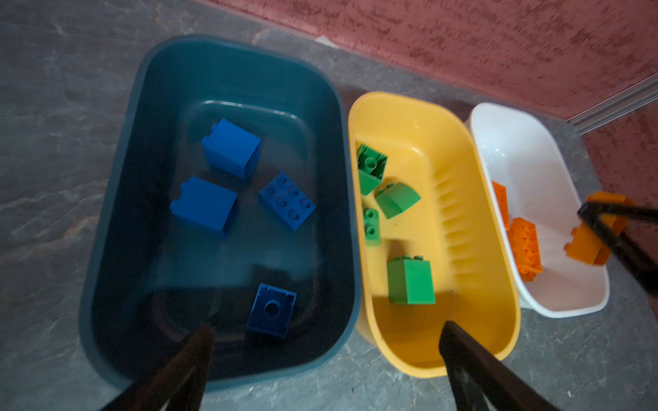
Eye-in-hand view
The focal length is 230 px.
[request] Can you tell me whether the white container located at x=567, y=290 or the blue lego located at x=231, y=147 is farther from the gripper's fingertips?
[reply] the white container
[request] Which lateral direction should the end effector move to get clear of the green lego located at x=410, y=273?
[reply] left
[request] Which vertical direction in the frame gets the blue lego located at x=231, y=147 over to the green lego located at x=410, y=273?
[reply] down
